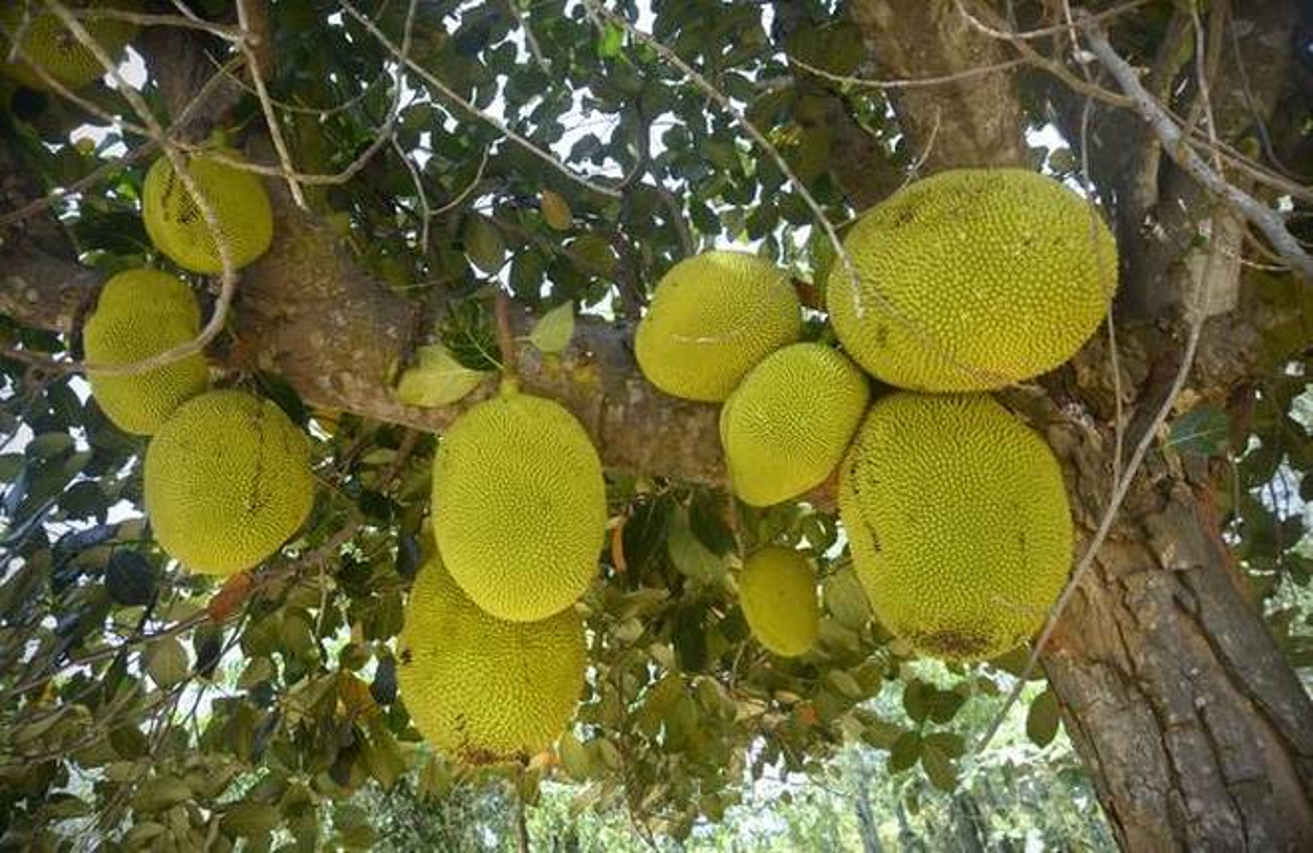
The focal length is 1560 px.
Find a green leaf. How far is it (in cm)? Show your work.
Location: (436, 378)
Endpoints: (396, 384), (486, 374)
Apparent span = √((486 − 396)² + (384 − 374)²) = 91 px
True span ≈ 14.5 cm
Depth = focal length × true span / apparent span = 1560 × 14.5 / 91 = 248.6 cm
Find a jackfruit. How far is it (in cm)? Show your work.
Location: (973, 281)
Endpoints: (830, 317), (1115, 245)
Apparent span = √((1115 − 830)² + (317 − 245)²) = 294 px
True span ≈ 41.4 cm
Depth = focal length × true span / apparent span = 1560 × 41.4 / 294 = 219.7 cm
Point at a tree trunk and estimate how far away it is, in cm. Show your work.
Location: (1184, 688)
Endpoints: (1081, 462), (1232, 848)
Apparent span = √((1232 − 1081)² + (848 − 462)²) = 414 px
True span ≈ 58.7 cm
Depth = focal length × true span / apparent span = 1560 × 58.7 / 414 = 221.2 cm
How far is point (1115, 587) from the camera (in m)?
2.281
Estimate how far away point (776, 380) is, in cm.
233.0
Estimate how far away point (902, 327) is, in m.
2.228
